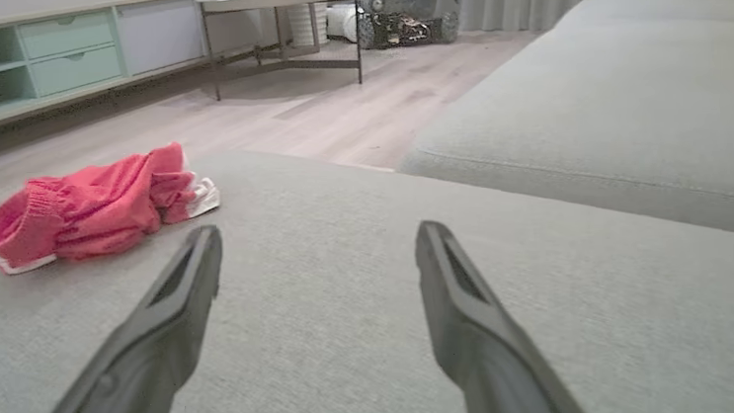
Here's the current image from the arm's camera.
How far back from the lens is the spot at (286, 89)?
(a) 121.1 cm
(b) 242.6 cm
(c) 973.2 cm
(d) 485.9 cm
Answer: b
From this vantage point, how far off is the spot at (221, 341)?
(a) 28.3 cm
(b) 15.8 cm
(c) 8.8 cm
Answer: a
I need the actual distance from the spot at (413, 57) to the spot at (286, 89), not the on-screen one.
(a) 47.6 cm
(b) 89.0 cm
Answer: b
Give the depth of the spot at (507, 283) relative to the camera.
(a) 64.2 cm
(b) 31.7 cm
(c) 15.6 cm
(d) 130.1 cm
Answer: b
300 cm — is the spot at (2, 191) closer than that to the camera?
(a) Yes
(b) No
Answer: a
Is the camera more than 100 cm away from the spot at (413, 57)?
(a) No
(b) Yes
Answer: b
